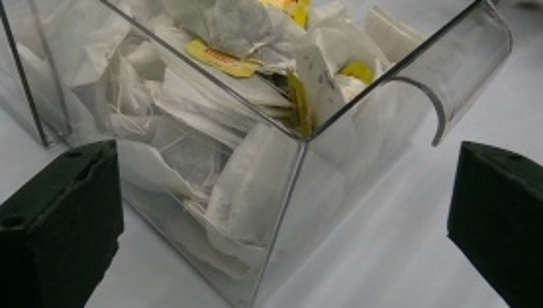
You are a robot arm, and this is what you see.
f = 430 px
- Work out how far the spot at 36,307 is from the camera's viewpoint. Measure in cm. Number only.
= 6.7
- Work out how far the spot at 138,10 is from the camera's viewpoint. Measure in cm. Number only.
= 17.2
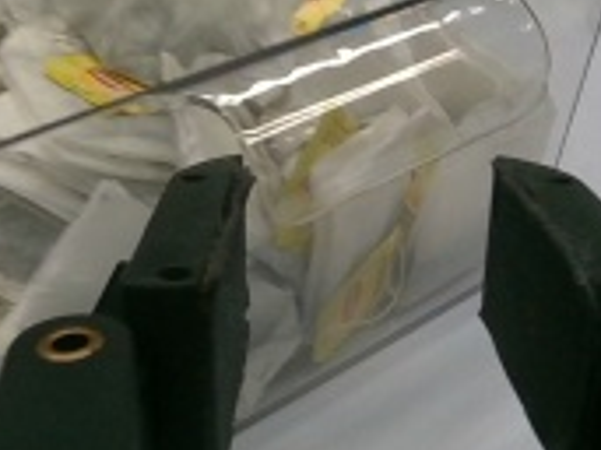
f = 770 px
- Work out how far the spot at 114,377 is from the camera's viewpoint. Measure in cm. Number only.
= 6.7
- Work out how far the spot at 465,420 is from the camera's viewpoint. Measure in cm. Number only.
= 19.1
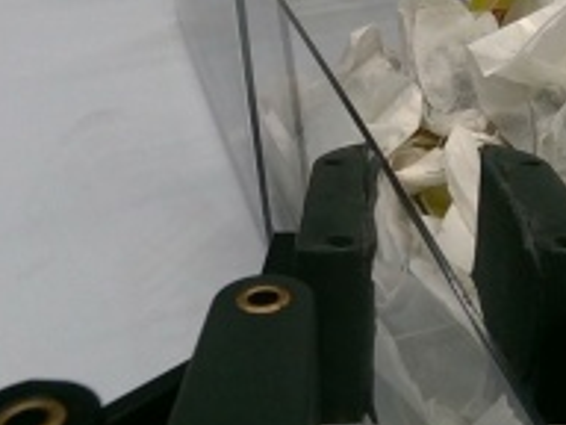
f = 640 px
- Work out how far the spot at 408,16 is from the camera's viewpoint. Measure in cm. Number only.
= 18.9
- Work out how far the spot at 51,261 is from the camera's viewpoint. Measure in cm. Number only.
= 23.2
